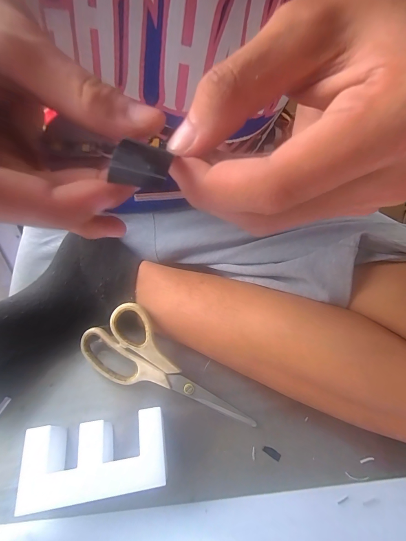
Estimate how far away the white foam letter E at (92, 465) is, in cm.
24.1
